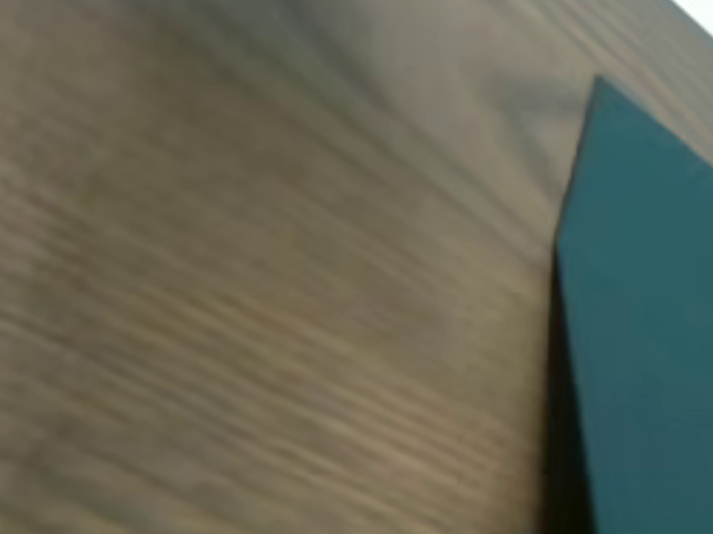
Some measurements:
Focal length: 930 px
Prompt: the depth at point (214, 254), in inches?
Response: 11.0 inches

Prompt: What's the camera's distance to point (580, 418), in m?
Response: 0.308 meters

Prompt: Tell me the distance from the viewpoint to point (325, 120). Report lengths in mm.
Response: 308 millimeters

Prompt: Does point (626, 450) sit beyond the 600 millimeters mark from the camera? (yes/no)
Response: no

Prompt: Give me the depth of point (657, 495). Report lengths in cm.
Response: 30.1 centimeters

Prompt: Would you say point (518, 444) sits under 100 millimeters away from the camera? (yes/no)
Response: no

